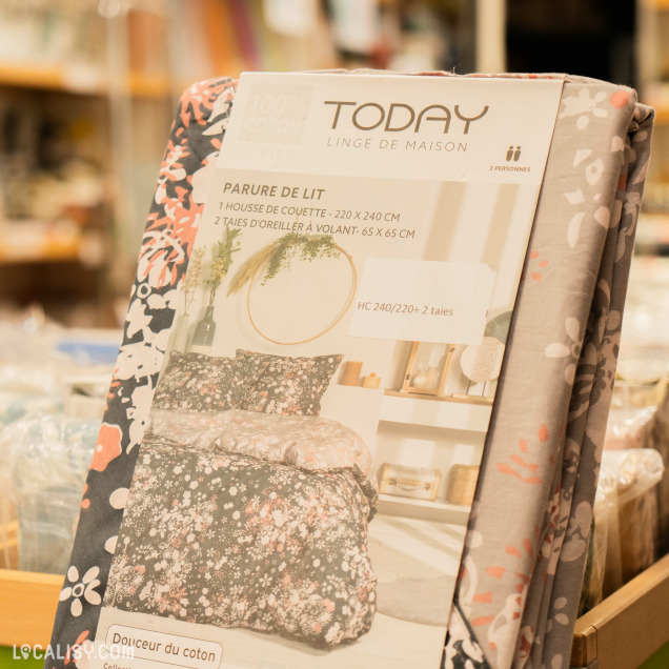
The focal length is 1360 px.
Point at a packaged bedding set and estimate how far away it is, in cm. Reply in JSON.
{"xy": [361, 374], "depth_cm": 77.3}
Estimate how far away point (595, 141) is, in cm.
76.3
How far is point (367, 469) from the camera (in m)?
0.757
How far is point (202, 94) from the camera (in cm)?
87.2
